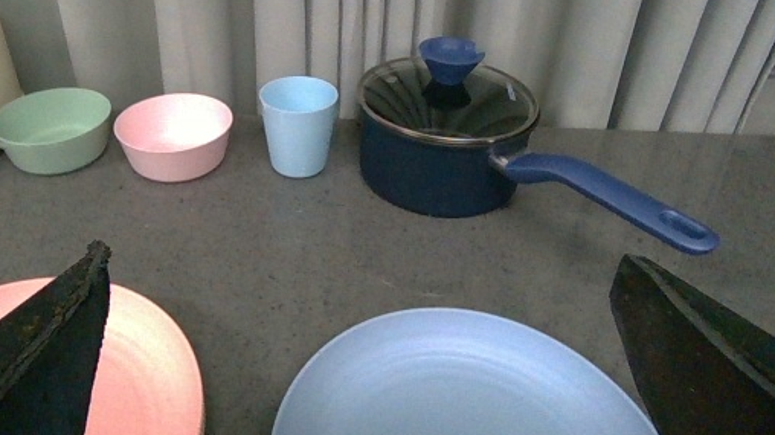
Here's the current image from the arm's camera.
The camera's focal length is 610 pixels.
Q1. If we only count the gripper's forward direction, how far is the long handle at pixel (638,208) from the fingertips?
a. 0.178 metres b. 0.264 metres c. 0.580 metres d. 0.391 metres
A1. b.

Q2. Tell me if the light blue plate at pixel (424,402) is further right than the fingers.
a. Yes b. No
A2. a.

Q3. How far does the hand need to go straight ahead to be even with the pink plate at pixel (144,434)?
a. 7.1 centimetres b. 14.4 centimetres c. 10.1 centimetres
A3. b.

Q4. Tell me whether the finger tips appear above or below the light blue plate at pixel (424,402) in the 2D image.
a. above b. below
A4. a.

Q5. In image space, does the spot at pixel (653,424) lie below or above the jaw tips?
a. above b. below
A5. b.

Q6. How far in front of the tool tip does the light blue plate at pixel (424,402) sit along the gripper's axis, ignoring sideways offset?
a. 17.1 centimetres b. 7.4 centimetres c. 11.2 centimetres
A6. a.

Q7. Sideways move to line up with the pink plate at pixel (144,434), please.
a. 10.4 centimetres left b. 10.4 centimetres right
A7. a.

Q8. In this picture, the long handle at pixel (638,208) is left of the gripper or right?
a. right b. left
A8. a.

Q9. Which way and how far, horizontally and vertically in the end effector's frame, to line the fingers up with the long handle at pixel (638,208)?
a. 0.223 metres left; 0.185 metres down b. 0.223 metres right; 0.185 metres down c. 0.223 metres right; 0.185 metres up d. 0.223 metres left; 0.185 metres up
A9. b.

